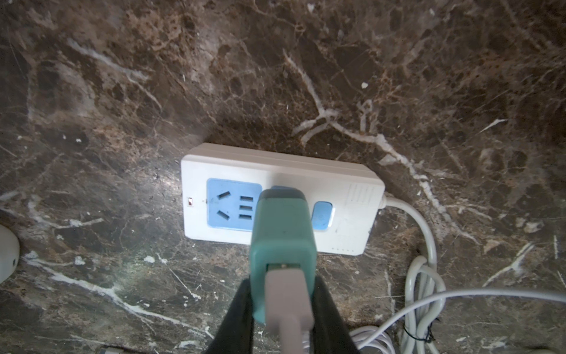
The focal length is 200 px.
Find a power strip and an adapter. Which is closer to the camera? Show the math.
Power strip: at (276, 167), depth ≈ 12.1 cm
Adapter: at (281, 226), depth ≈ 8.1 cm
Compare the depths: 8.1 < 12.1
Closer to the camera: adapter
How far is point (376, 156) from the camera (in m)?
0.151
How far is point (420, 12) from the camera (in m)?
0.119
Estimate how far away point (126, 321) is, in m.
0.209
